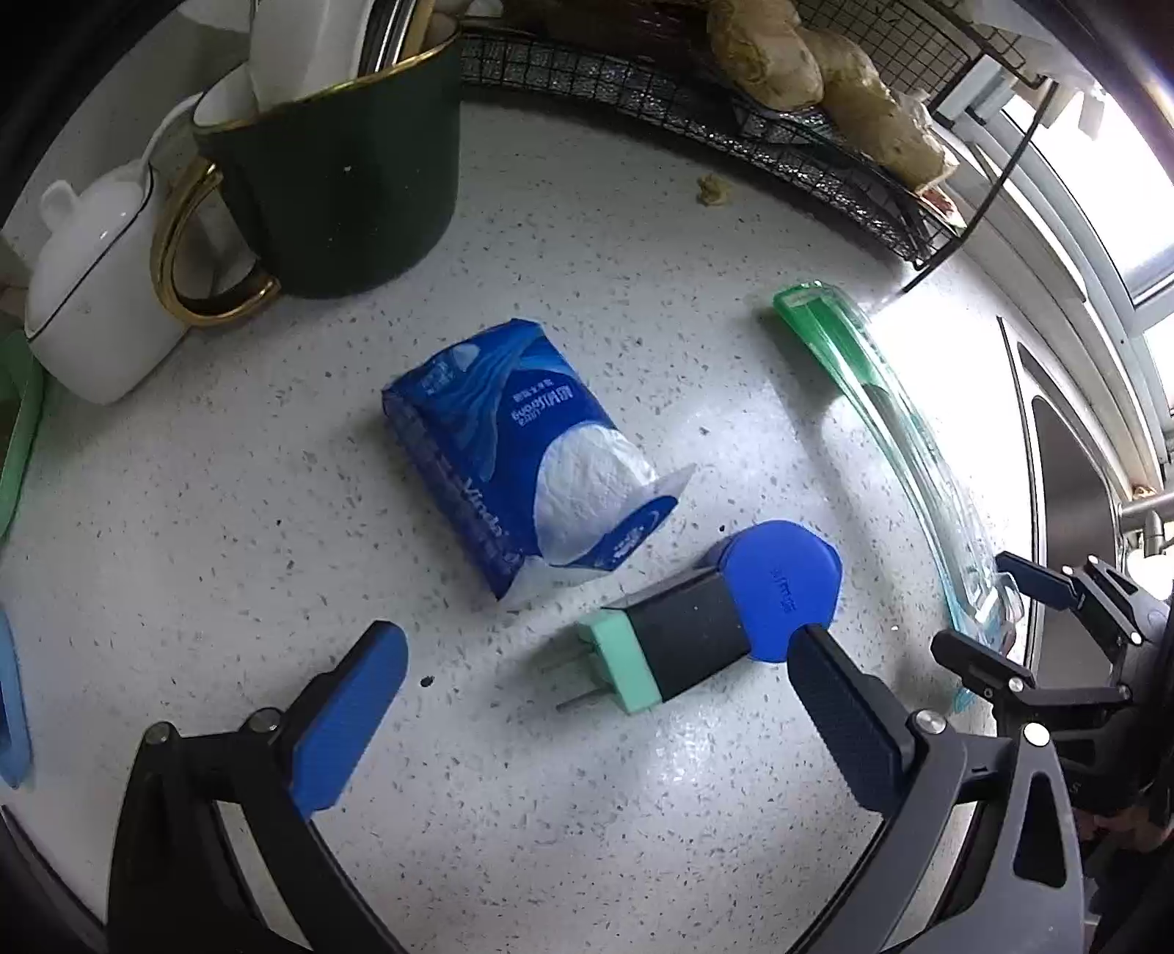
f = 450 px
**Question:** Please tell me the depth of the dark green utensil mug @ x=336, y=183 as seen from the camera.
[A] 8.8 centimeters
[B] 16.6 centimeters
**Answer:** A

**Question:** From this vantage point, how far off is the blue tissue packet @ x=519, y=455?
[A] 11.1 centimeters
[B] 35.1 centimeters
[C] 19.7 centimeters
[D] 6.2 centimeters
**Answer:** A

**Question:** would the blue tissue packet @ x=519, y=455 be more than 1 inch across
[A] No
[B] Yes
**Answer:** B

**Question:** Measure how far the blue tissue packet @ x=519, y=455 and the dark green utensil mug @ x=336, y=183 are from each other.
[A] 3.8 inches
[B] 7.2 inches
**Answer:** A

